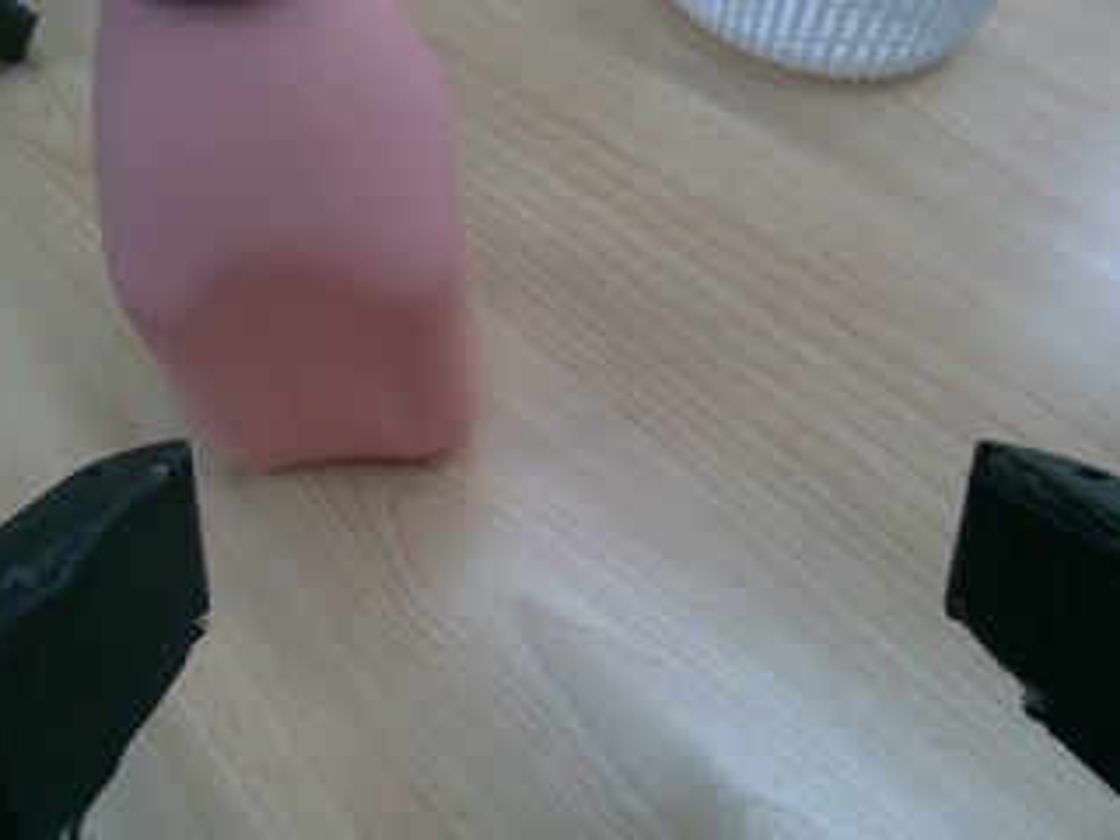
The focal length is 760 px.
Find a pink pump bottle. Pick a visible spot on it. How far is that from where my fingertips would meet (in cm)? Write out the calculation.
Where the fingertips would meet: at (566, 463), depth ≈ 11.2 cm
Pink pump bottle: at (278, 120), depth ≈ 11.6 cm
Ahead = object depth − fingertip depth = 11.6 − 11.2 = 0.4 cm
Right of the fingertips ≈ -4.4 cm
Down from the fingertips ≈ -5.2 cm
Total distance = √(ahead² + right² + down²) = √(0.4² + (-4.4)² + (-5.2)²) = 6.8 cm
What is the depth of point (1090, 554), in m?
0.068
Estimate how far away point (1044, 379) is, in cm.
19.9
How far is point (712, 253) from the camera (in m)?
0.228
